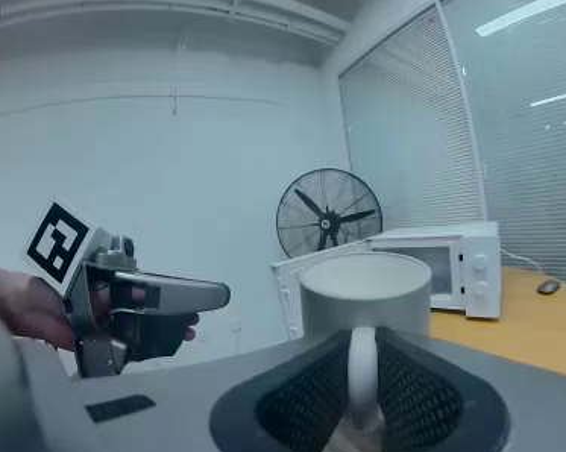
As the crow flies, the white microwave seen at (460, 264) to the white cup seen at (363, 295) is 0.6 meters.
The camera depth at the white microwave seen at (460, 264) is 0.5 meters.
The point at (437, 205) and the point at (248, 308) sit about 1.5 meters from each other.
Between the point at (255, 322) and the white cup seen at (363, 295), the one closer to the camera is the white cup seen at (363, 295).
